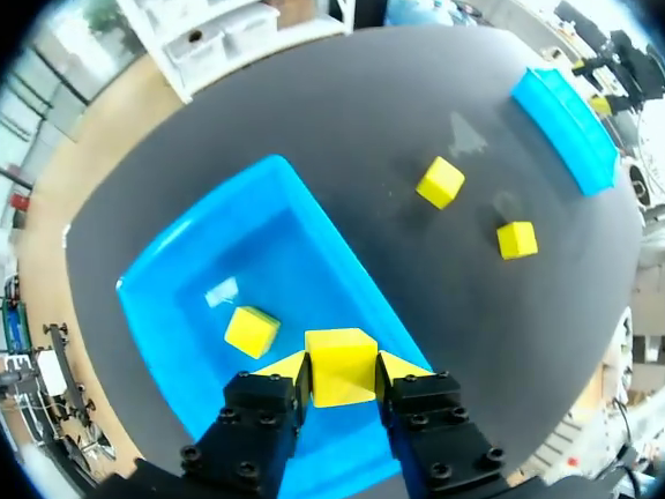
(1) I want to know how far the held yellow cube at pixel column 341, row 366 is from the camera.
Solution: Estimated at 0.10 m.
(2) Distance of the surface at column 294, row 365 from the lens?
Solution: 0.09 m.
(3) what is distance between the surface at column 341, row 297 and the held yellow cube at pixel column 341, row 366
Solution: About 0.11 m.
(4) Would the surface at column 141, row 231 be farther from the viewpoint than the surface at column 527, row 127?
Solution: no
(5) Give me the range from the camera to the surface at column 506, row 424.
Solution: Maybe 0.17 m.
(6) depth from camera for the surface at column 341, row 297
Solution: It's roughly 0.20 m from the lens.
